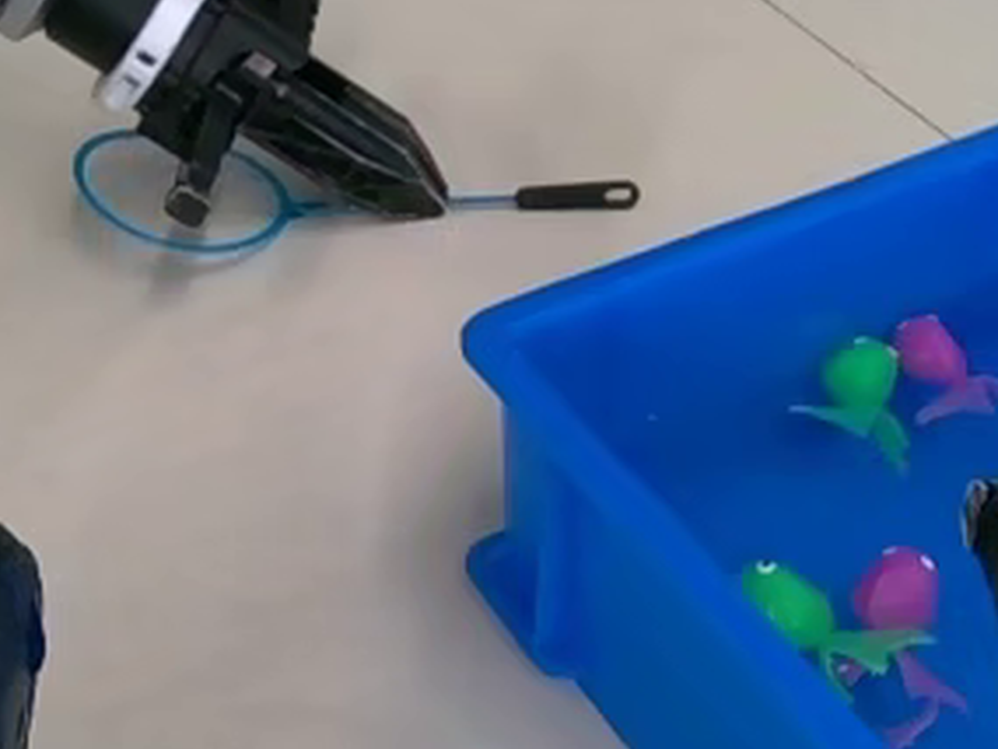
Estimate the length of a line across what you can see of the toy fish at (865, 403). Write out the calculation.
Actual size ≈ 2.3 cm
Opposite edges: (850, 433), (894, 350)
Size in pixels = √((894 − 850)² + (433 − 350)²) = 94 px
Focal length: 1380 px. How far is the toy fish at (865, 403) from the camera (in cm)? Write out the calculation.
Depth = focal length × actual size / size in pixels = 1380 × 2.3 / 94 = 33.8 cm
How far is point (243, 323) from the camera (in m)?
0.417
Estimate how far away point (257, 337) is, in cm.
41.3
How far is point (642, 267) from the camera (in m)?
0.303
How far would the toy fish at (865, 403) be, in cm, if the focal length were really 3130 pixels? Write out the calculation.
Depth = focal length × actual size / size in pixels = 3130 × 2.3 / 94 = 76.6 cm
